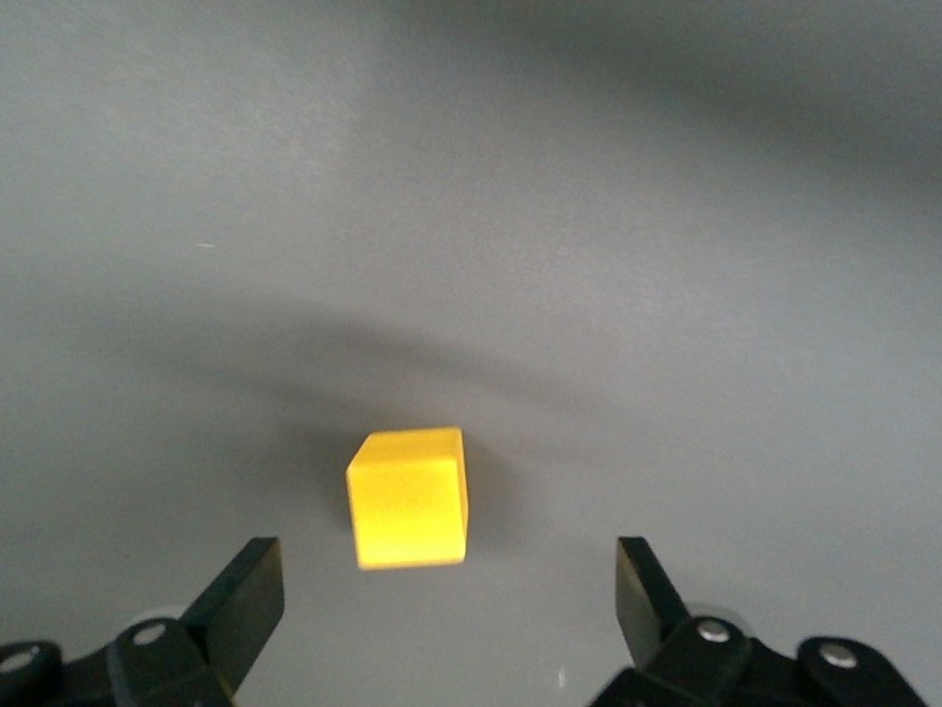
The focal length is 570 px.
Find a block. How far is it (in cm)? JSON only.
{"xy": [406, 489], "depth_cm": 25.2}
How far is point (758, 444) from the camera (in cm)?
30.7
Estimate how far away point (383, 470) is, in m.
0.25
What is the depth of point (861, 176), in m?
0.28
